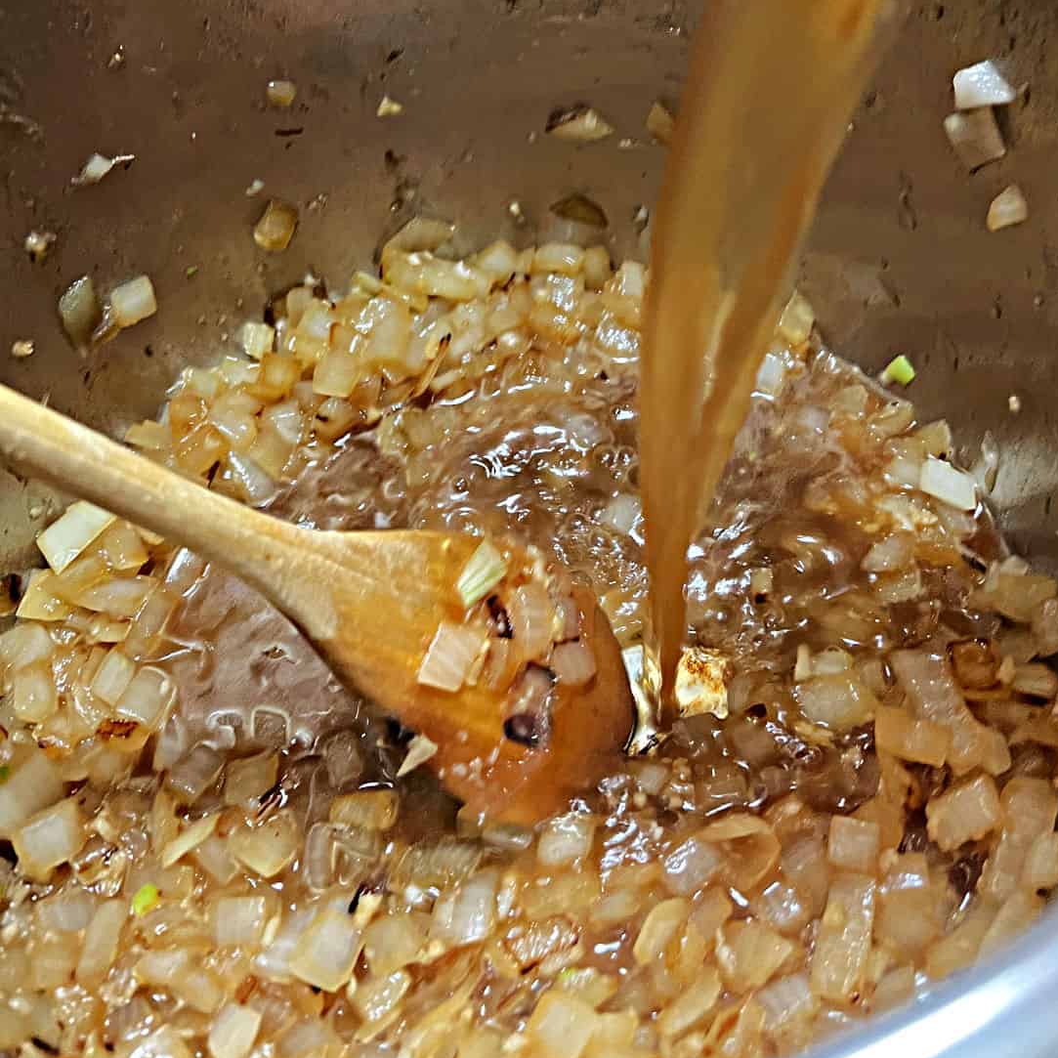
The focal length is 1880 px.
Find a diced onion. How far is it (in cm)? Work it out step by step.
Location: (843, 938)
Opposite edges: (831, 1002), (857, 875)
Span in the image = √((857 - 831)² + (1002 - 875)²) = 130 px
Real span ≈ 1.8 cm
Depth = focal length · real span / span in the image = 1880 · 1.8 / 130 = 26.0 cm
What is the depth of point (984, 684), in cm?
29.2
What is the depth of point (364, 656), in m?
0.269
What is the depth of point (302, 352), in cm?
33.5
